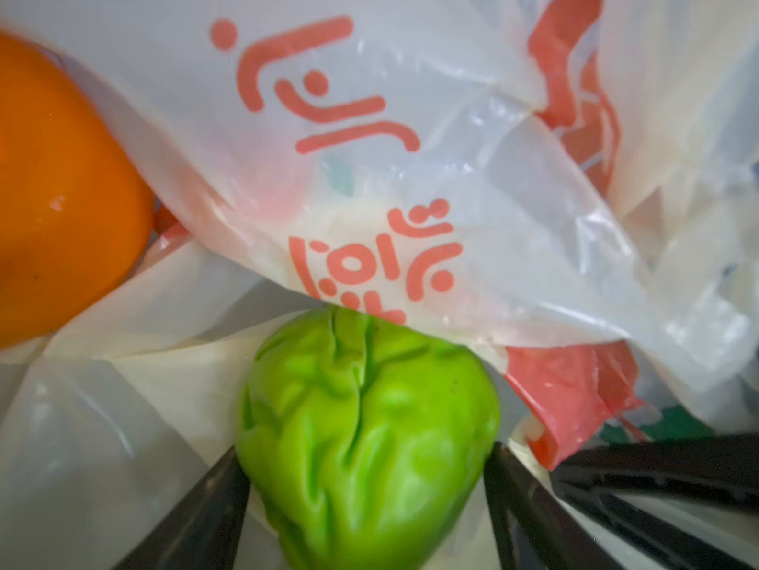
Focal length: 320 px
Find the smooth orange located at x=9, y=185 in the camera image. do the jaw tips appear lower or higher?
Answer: lower
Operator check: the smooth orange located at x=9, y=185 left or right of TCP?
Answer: left
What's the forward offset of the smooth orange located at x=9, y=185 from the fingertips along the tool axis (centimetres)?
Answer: about 1.1 centimetres
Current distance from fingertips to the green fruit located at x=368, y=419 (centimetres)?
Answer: about 3.3 centimetres
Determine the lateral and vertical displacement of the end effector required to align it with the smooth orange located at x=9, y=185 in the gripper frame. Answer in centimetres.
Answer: left 7.8 centimetres, up 7.3 centimetres
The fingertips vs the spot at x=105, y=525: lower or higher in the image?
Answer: higher
